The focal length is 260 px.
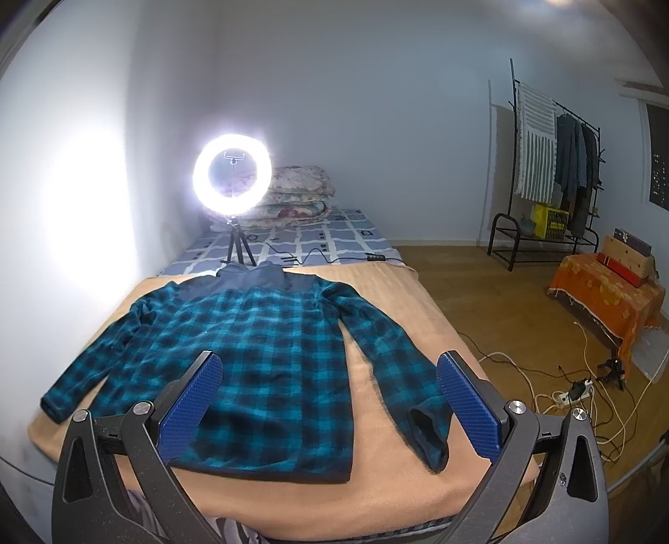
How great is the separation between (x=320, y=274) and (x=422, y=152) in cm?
124.3

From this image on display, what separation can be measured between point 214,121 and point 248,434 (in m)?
1.436

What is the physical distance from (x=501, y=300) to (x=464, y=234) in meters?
0.712

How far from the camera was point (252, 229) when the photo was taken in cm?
111.8

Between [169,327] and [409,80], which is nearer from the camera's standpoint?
[169,327]

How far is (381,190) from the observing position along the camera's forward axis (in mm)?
1528

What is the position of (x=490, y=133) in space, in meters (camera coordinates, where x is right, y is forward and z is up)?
(1.188, 1.330, 1.044)

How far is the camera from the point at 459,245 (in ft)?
5.781

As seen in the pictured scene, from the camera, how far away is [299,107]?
1.242 meters

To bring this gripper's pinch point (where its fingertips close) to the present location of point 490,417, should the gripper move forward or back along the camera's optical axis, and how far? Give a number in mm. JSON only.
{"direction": "back", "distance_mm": 66}

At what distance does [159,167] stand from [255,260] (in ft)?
1.632

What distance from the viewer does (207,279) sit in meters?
0.639

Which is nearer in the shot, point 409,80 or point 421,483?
point 421,483

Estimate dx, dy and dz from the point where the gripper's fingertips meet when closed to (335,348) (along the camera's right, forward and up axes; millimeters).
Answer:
(20, 307, -80)

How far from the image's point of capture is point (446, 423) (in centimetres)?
27.4

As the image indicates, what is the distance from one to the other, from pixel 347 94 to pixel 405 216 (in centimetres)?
87.0

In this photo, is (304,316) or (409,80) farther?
(409,80)

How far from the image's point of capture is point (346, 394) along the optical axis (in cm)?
35.6

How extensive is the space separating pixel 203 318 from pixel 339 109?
4.470 feet

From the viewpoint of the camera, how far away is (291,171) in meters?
1.190

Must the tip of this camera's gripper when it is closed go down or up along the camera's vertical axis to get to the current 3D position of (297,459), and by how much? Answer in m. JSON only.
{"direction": "down", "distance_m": 0.183}

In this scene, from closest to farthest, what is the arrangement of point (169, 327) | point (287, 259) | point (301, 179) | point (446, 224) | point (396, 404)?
point (396, 404), point (169, 327), point (287, 259), point (301, 179), point (446, 224)

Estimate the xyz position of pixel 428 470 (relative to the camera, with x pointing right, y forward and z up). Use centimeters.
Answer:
(13.5, 24.5, -24.4)

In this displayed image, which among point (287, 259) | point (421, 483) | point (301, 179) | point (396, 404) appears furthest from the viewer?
point (301, 179)

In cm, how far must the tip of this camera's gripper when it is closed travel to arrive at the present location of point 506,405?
8.9

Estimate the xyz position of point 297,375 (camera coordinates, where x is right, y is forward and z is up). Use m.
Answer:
(-0.040, 0.382, -0.148)

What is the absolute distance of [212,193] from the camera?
25.78 inches
